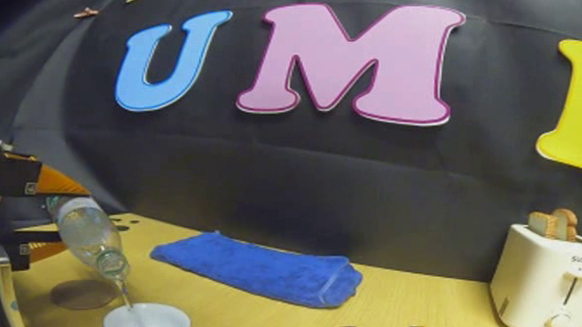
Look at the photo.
[request] What's the range from the camera to the surface at x=354, y=137, in centimeters? Answer in a sentence.
[reply] It's roughly 48.2 cm from the lens.
[request] Distance from the surface at x=354, y=137 to the surface at x=372, y=221, in centimeters? Answer in a sentence.
[reply] That's roughly 16.7 cm.
[request] Tell me how far it is between the surface at x=346, y=291 and the surface at x=464, y=215. Give it in centimeters. Answer in a sentence.
[reply] My estimate is 24.2 cm.
